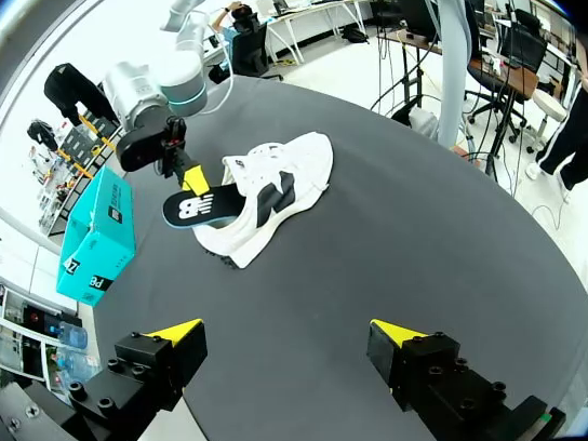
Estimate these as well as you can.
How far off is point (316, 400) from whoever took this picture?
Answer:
23.2 centimetres.
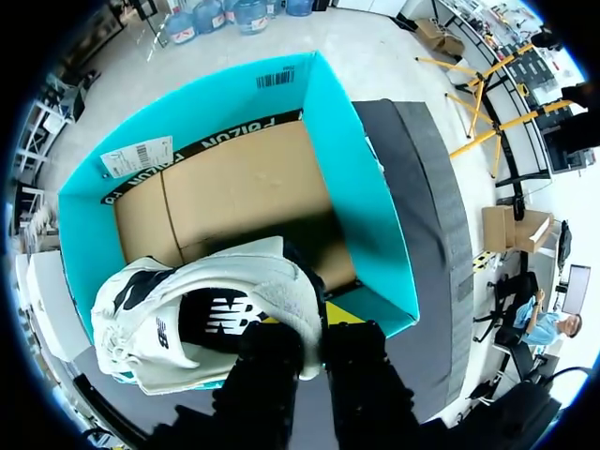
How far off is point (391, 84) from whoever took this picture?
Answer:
115.8 centimetres.
